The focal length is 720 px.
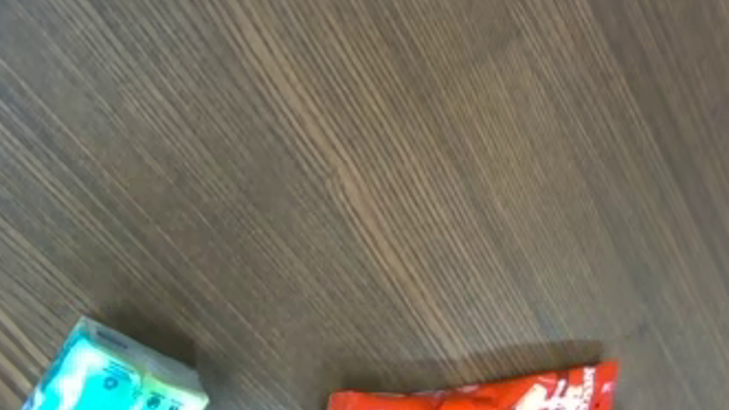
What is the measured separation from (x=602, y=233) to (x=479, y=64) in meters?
0.105

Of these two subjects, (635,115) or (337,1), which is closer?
(337,1)

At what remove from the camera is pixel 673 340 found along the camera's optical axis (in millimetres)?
372

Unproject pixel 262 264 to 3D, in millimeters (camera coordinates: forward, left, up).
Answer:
(274, 40, -23)

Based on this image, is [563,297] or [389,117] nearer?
[389,117]

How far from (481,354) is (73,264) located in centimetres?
18.2

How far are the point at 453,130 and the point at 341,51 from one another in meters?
0.057

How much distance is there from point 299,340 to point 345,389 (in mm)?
33

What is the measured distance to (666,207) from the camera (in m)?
0.348

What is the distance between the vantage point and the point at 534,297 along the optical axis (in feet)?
1.082

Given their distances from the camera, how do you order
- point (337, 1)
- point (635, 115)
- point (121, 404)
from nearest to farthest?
point (121, 404) < point (337, 1) < point (635, 115)

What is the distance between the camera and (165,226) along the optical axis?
0.838ft

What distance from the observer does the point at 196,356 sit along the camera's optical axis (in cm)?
27.1

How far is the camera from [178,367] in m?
0.262

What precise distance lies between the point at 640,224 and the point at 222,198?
0.657 ft

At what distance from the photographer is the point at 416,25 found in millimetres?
277

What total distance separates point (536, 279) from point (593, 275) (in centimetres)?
3.2

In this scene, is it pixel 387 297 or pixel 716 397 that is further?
pixel 716 397

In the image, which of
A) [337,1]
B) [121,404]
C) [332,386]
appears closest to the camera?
[121,404]

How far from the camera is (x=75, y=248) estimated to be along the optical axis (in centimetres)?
24.5

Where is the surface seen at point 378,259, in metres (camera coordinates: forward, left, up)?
(0.293, -0.006, -0.023)

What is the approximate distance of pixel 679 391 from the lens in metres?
0.384

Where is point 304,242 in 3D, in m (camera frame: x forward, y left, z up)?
(0.278, 0.024, -0.015)
